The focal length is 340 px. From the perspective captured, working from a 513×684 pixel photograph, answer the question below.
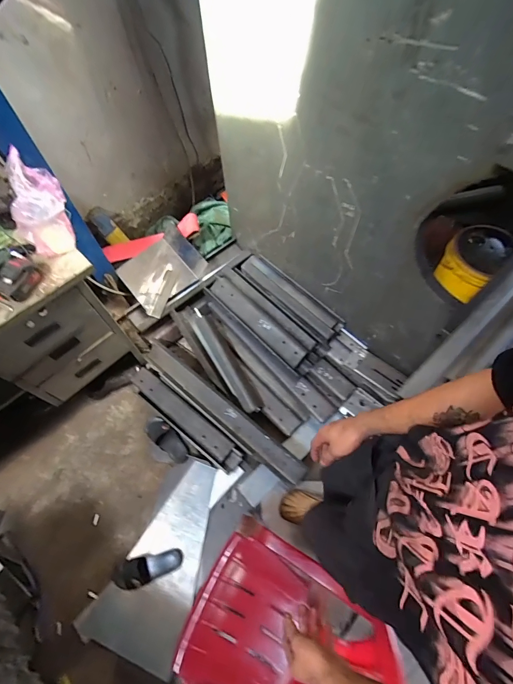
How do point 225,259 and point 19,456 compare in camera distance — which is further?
point 225,259

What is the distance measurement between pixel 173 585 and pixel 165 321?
1.054 metres

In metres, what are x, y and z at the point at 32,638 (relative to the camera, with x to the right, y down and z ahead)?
(-0.771, 1.019, 1.179)

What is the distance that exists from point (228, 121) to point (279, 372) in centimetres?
99.9

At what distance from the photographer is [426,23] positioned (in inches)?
24.47

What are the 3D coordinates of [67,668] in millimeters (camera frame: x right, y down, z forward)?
(-631, 1085, 1141)

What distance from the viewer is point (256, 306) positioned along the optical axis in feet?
5.229

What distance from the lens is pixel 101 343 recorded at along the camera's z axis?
1.378 metres

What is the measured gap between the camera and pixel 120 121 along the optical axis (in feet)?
4.919

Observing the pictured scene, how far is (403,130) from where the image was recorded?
0.824 meters

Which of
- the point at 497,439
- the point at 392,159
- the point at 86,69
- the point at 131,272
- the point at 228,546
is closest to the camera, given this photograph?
the point at 497,439

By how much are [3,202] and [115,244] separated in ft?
2.440

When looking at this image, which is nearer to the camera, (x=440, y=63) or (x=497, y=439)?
(x=497, y=439)

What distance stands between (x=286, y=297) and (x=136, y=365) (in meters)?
0.784

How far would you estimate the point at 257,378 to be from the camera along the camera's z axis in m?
1.607

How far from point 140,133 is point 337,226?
108.1 cm

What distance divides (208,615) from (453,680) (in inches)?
36.05

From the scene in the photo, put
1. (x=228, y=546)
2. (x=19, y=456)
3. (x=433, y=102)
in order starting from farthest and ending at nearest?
(x=19, y=456), (x=228, y=546), (x=433, y=102)

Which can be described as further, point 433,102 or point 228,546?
point 228,546

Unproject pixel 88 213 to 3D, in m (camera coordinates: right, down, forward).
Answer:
(-0.812, -0.626, 1.646)

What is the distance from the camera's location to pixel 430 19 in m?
0.614

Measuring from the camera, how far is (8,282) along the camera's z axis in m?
0.933

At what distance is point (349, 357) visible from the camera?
59.58 inches
